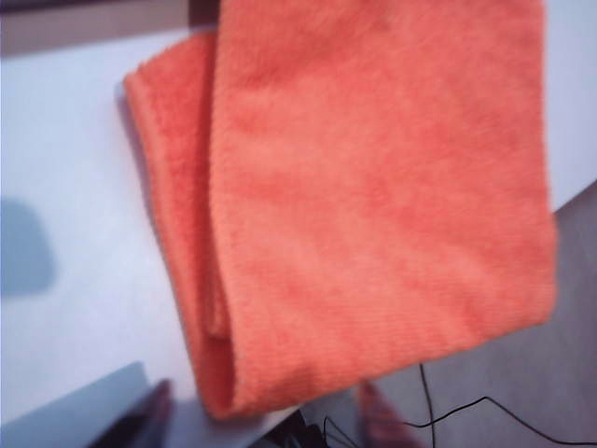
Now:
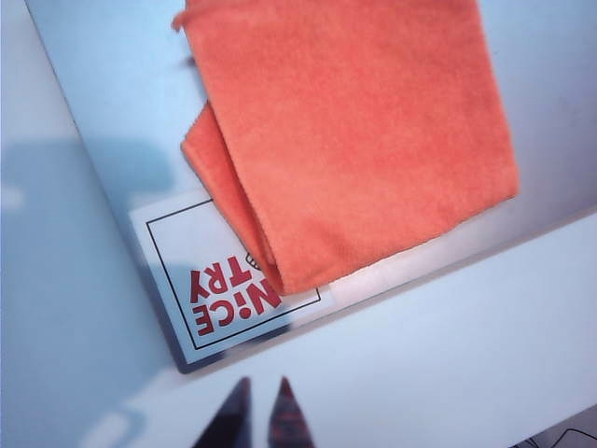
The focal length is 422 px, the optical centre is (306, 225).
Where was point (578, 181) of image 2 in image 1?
out of view
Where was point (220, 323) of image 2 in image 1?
out of view
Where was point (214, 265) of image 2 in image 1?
out of view
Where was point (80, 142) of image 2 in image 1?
out of view
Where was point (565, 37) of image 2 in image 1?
out of view
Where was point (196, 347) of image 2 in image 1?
out of view
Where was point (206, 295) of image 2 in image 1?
out of view
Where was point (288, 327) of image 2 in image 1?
out of view
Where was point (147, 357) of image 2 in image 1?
out of view
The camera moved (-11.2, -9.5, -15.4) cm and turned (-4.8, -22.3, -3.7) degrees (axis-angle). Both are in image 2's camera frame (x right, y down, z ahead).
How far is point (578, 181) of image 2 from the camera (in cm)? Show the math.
In image 1: out of view, so can't triangulate
Depth ≈ 27.2 cm
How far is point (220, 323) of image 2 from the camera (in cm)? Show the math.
In image 1: out of view, so can't triangulate
Depth ≈ 24.3 cm
